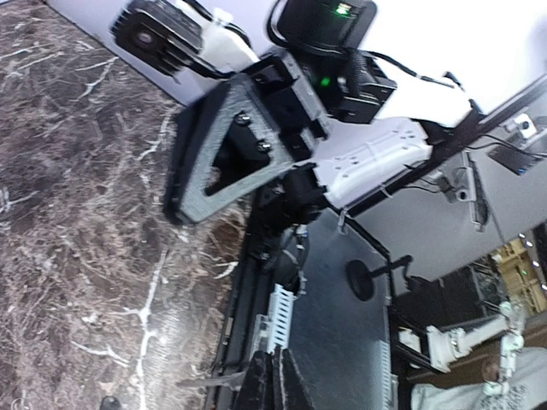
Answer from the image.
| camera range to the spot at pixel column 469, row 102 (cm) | 35.2 |
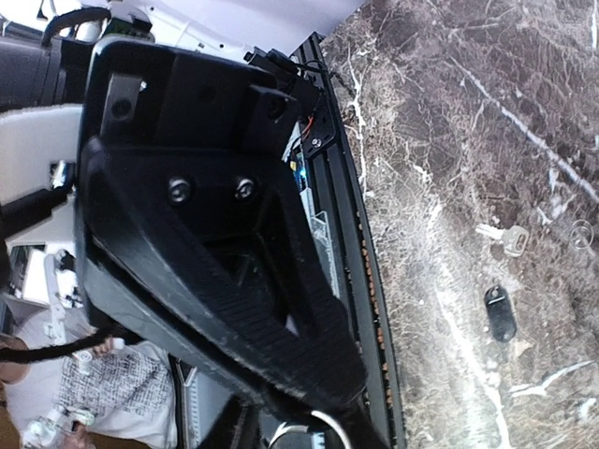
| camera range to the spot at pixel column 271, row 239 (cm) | 9.5 |
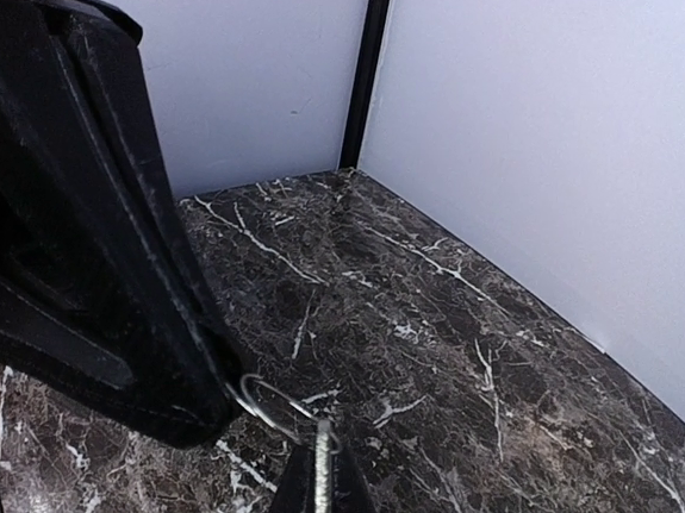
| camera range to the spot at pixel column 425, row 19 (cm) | 64.6 |
